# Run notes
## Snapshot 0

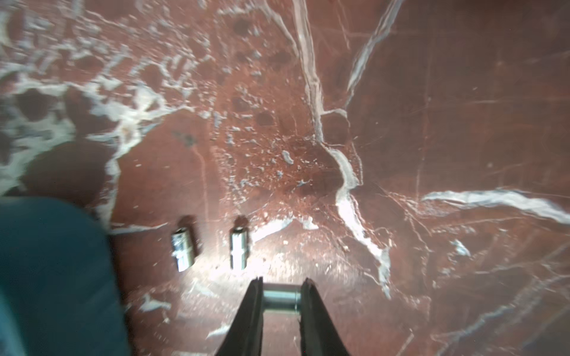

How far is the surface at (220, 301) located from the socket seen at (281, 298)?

8.9 centimeters

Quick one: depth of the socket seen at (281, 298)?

9.2 centimeters

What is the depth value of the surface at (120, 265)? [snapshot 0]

15.6 centimeters

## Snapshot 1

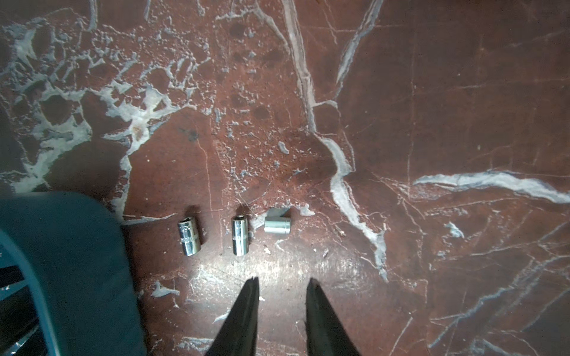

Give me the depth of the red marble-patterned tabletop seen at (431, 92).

13.1 centimeters

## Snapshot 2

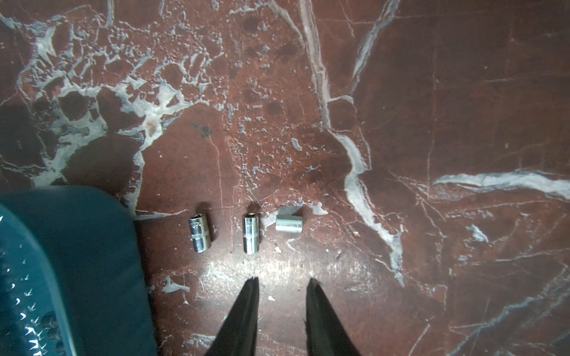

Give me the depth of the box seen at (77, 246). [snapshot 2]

11.5 centimeters

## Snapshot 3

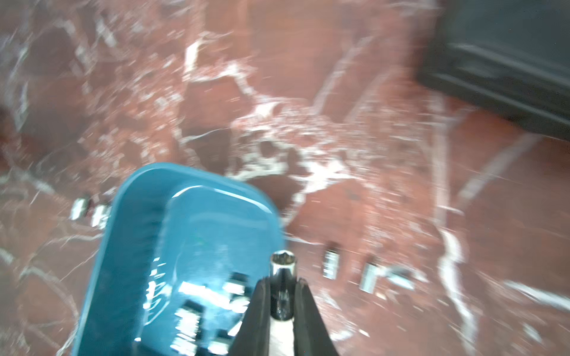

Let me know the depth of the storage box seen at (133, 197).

19.4 centimeters

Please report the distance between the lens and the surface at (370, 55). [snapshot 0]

12.2 centimeters

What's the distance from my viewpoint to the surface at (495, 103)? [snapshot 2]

12.2 centimeters

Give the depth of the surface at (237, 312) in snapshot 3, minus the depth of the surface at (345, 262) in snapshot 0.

7.8 centimeters

